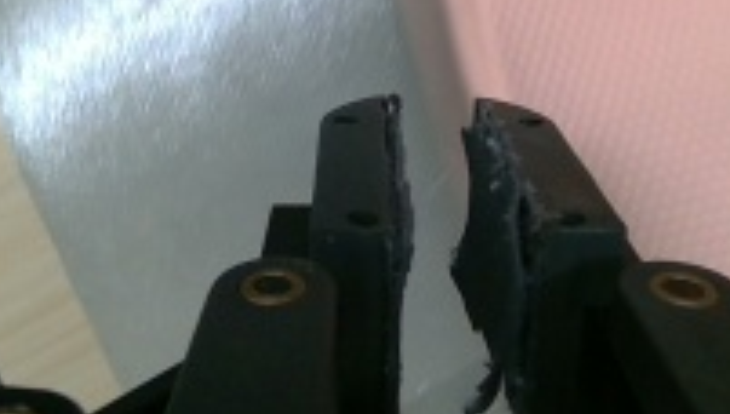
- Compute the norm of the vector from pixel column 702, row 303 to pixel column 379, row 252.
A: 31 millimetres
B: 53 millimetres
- A: 31 millimetres
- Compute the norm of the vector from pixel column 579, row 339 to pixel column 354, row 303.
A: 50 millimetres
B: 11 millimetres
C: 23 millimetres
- C: 23 millimetres
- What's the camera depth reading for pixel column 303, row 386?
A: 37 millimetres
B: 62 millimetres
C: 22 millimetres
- B: 62 millimetres
